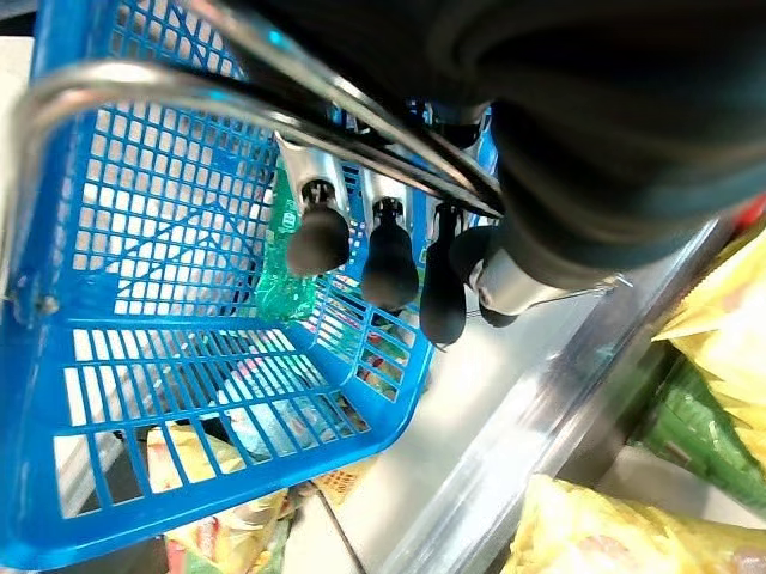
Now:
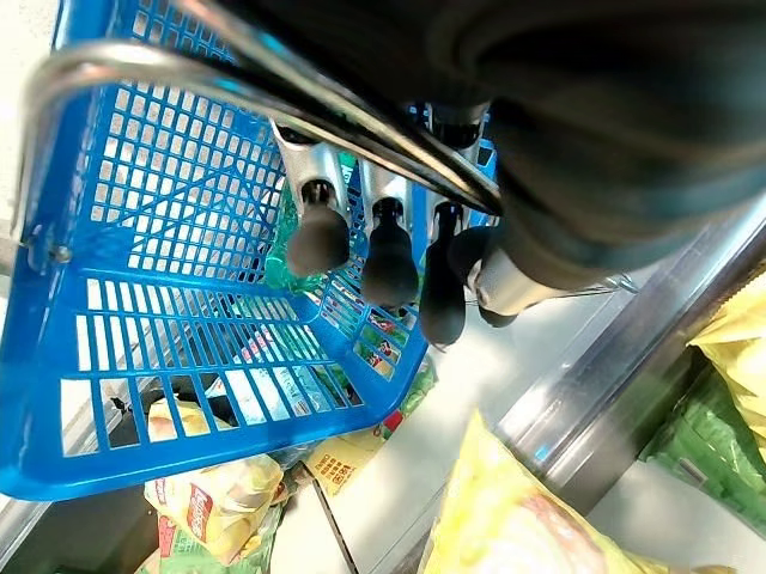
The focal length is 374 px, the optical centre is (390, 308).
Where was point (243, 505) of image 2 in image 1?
[250, 523]
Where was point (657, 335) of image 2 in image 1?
[631, 328]
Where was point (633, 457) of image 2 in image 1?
[622, 441]
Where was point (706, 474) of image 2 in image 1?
[690, 454]
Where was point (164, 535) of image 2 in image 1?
[174, 558]
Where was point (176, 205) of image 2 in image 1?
[161, 245]
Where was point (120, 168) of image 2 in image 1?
[100, 213]
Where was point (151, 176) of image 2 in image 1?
[133, 219]
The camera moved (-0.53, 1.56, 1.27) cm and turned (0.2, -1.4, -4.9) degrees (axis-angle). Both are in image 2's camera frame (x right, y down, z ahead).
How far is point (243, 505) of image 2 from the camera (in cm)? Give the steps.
In image 1: (250, 523)
Lens distortion: small
Without the rotation = (250, 523) rotated by (-0.2, 1.4, 4.9) degrees = (242, 510)
Parallax in y = 510 - 505 = 5 px, too small to triangulate
Estimated depth ≈ 70.4 cm
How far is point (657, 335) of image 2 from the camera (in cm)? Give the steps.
In image 1: (631, 328)
Lens distortion: small
Without the rotation = (631, 328) rotated by (-0.2, 1.4, 4.9) degrees = (641, 351)
Parallax in x = 641 - 657 = -16 px
Pixels from centre = 641 - 390 = 251 px
Depth = (focal length * move right - pixels from centre * move ahead) / parallax = (374 * (-0.53) - 251 * 1.27) / (-16) = (-198.22 - 318.77) / (-16) = -516.99 / (-16) = 32.3 cm
